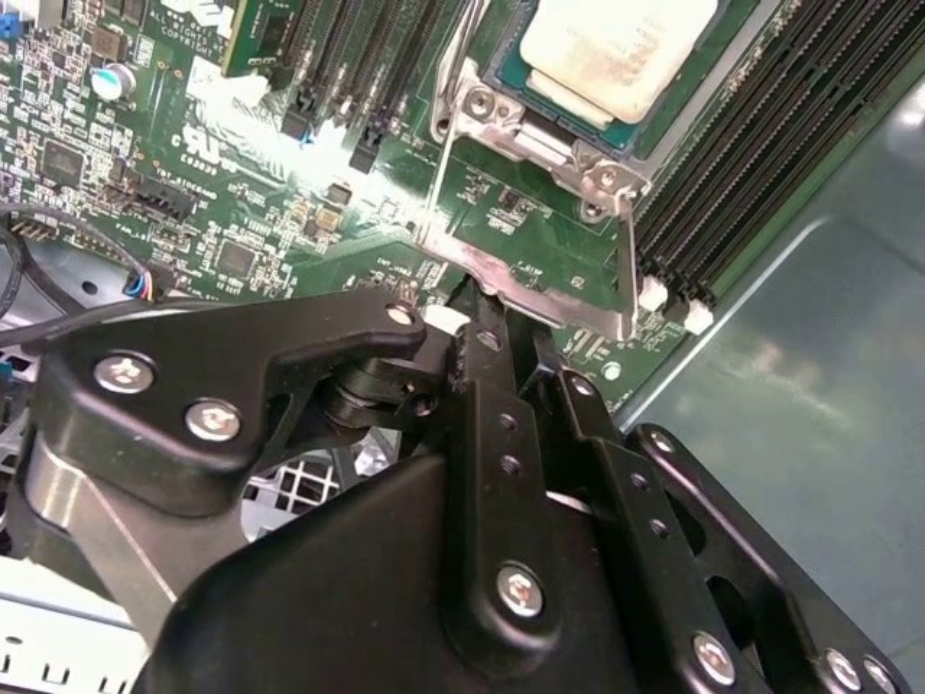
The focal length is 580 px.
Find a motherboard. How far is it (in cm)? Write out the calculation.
Position in the image: (599, 158)
Edge pixels: (42, 205), (799, 205)
Size in pixels = 799 - 42 = 757 px
True size ≈ 25.2 cm
Depth = focal length × true size / size in pixels = 580 × 25.2 / 757 = 19.3 cm
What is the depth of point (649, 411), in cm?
22.9
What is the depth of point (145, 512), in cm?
6.4
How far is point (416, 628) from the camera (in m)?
0.060
